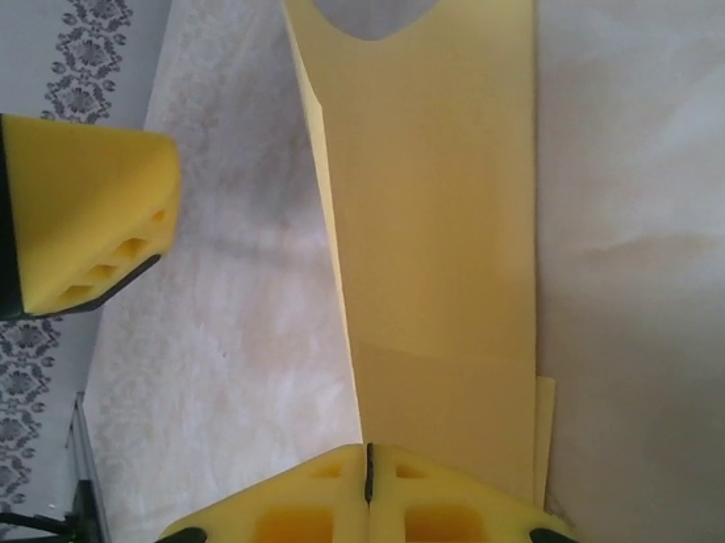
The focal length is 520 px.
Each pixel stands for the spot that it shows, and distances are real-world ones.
Say how far the point at (650, 446) is from the point at (607, 399). Round it. 0.01 m.
need distance the point at (23, 249) to the point at (546, 358)
Round it. 0.14 m.
Please report the distance between the lens and the point at (490, 203). Round it. 0.12 m.
What depth does the camera see the point at (432, 239) at? Round it. 0.12 m.
Less than 0.32 m between the lens and the point at (23, 249)? (Y/N) Y.
Let me check the distance from the point at (258, 201) to the point at (432, 239). Round it. 0.14 m.
Relative to the camera, is the point at (258, 201) nearer than the point at (607, 399)? (Y/N) N.
Along the viewing direction, how far away is the point at (546, 358)? Round it. 0.10 m.
